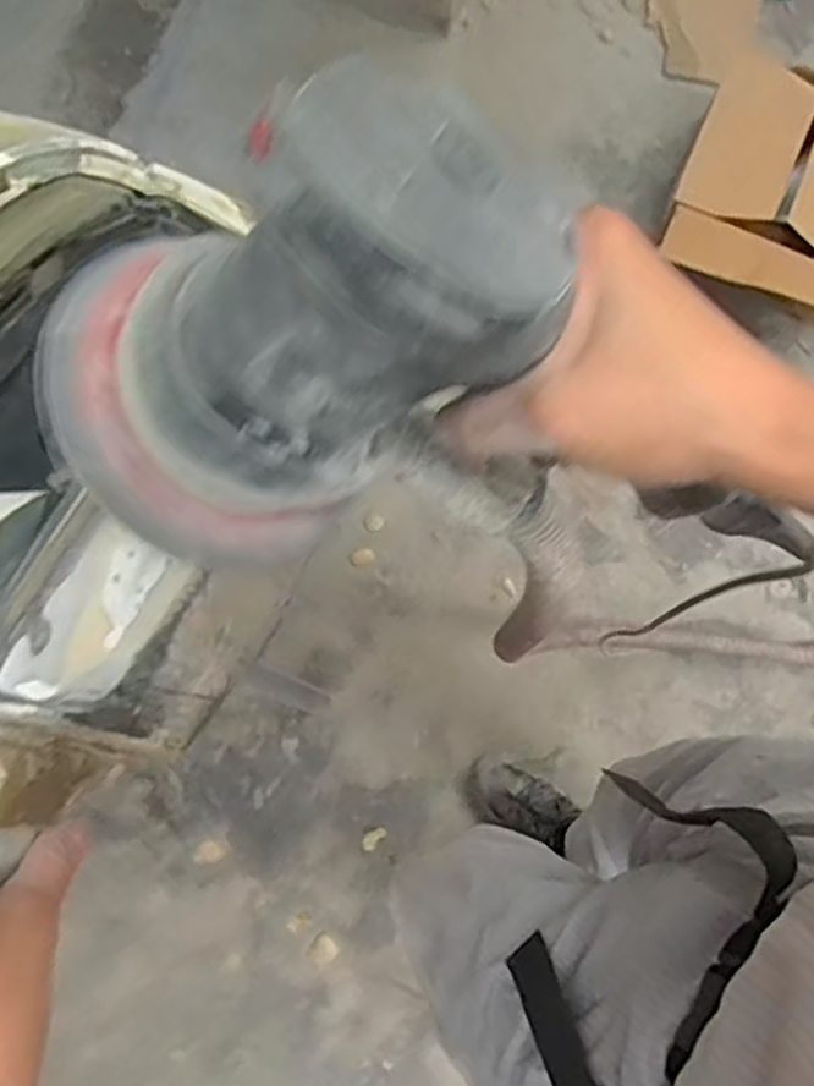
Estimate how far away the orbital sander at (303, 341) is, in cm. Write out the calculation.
Edges: (96, 497), (504, 144)
Actual span ~ 18.6 cm
Span in pixels = sqrt((504 - 96)**2 + (497 - 144)**2) = 540 px
Focal length ~ 840 px
Depth = focal length * actual span / span in pixels = 840 * 18.6 / 540 = 28.9 cm
